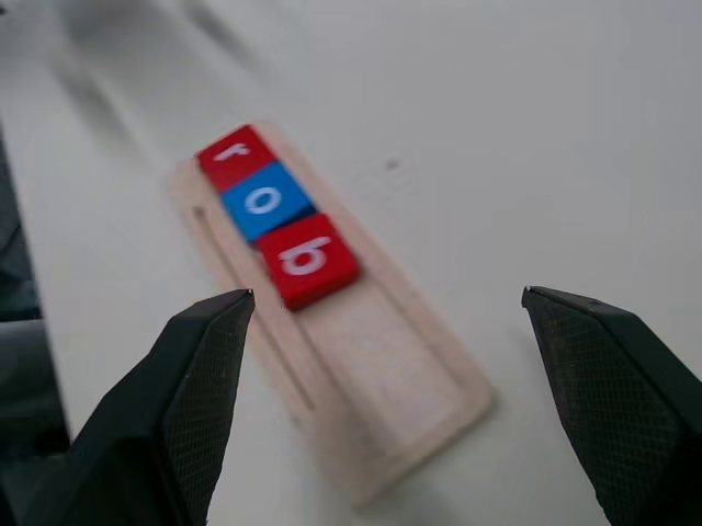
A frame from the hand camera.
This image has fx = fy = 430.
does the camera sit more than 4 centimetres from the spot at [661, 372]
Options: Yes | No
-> Yes
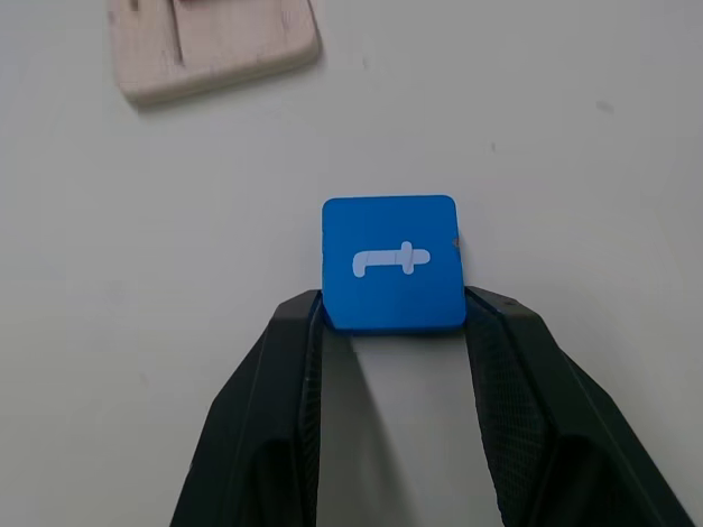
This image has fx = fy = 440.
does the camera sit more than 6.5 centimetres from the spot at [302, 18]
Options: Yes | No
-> Yes
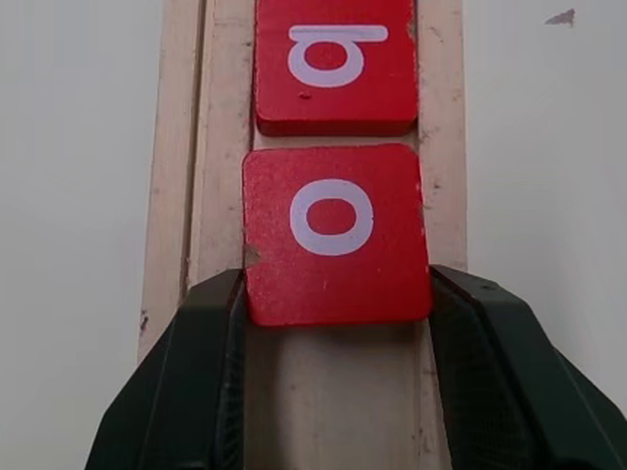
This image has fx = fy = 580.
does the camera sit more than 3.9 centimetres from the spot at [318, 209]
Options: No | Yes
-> Yes
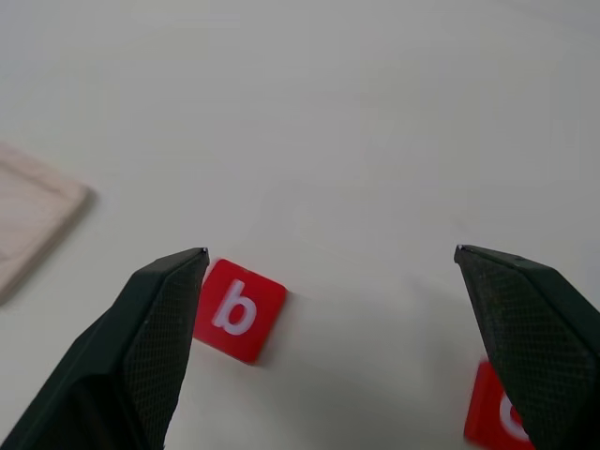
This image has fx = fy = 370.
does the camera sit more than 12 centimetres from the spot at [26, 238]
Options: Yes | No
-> Yes
